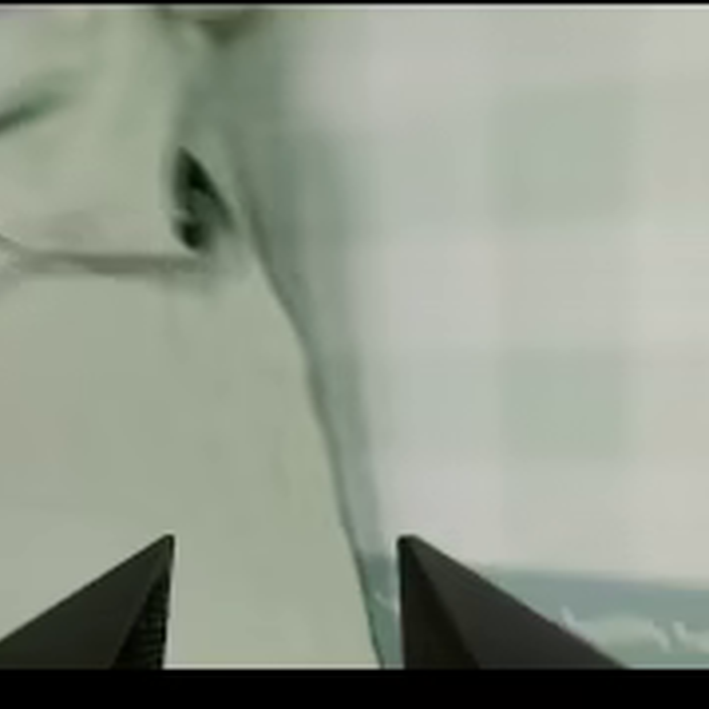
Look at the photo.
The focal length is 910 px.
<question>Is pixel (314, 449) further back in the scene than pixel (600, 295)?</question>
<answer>Yep.</answer>
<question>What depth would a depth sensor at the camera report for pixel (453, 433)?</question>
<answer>31.5 cm.</answer>
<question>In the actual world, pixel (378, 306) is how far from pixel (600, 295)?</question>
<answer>7.4 cm.</answer>
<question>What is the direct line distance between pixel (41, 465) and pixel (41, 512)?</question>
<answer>2.3 cm.</answer>
